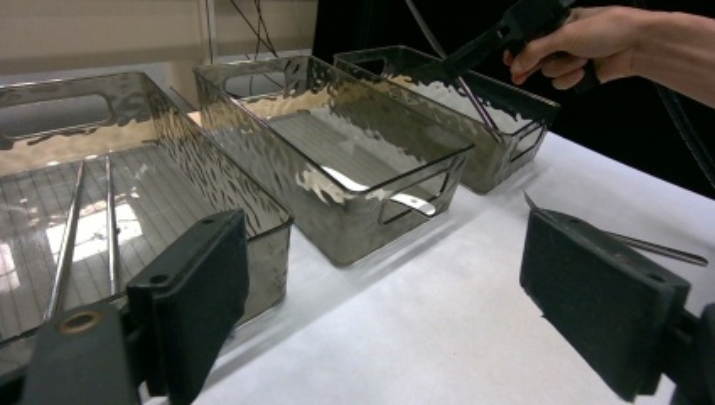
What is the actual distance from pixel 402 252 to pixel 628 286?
254 mm

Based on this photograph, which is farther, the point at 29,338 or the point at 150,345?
the point at 29,338

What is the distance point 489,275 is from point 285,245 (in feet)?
0.600

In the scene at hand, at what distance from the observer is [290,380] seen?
218 millimetres

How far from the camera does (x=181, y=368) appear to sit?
0.064m

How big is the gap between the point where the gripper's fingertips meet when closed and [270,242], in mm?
115

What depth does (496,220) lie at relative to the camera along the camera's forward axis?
0.376 metres

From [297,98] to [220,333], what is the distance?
0.450m

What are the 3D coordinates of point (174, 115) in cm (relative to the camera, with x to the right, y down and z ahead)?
(-16.1, -7.7, 32.0)

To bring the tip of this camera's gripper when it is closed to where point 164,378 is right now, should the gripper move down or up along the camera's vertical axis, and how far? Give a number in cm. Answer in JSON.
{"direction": "down", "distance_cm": 2.4}

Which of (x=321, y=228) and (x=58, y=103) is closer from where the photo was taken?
(x=321, y=228)

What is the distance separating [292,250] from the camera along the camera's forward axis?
30.1 cm

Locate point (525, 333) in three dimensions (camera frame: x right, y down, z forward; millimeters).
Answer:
(124, 96, 268)

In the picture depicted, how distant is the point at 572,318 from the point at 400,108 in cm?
32.9

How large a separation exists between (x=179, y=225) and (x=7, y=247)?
0.369 ft

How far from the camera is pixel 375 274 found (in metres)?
0.294

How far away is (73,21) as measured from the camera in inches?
39.67

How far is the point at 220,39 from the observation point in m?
1.315

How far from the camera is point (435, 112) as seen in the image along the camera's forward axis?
0.407 metres

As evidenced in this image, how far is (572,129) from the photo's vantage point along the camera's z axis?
0.850 m

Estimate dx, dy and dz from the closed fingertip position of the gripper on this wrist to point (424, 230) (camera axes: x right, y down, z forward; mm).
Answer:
(53, 18, 232)

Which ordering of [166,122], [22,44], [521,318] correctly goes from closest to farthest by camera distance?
[521,318]
[166,122]
[22,44]

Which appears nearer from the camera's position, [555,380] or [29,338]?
[29,338]

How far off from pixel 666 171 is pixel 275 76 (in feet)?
2.621

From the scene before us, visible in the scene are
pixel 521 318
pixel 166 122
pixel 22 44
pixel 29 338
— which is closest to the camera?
pixel 29 338

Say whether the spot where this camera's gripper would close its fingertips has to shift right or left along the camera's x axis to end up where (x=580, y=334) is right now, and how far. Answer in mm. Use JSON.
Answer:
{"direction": "right", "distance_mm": 38}

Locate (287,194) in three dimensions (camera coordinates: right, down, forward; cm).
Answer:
(-6.0, -0.7, 31.2)
